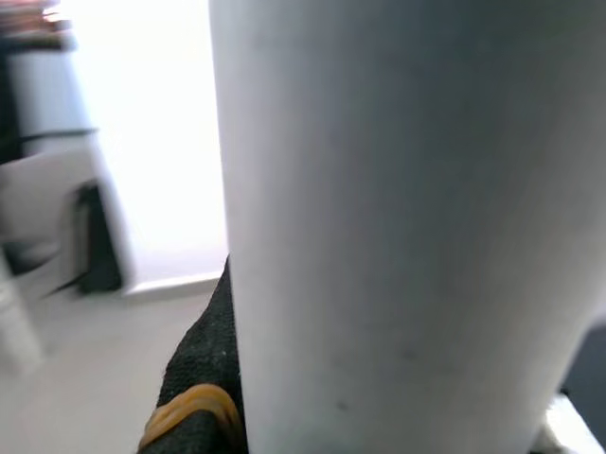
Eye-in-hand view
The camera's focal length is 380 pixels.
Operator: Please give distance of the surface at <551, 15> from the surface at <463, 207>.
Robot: 0.8 in
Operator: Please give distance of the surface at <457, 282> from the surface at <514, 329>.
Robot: 0.5 in
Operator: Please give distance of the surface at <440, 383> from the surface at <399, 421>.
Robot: 0.4 in
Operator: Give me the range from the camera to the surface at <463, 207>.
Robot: 1.7 in
